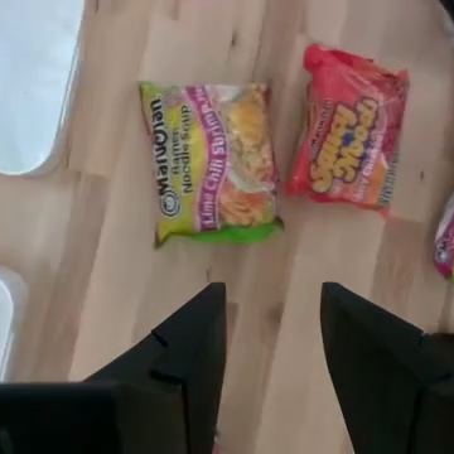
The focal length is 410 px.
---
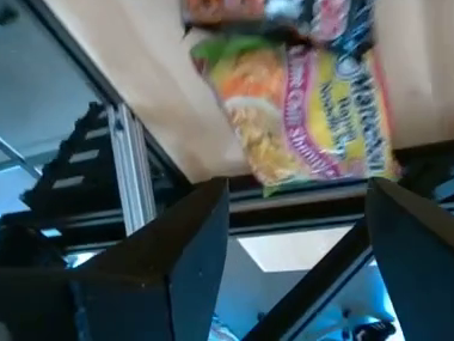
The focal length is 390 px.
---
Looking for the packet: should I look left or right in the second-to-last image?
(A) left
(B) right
(B)
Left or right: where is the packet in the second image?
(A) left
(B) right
(B)
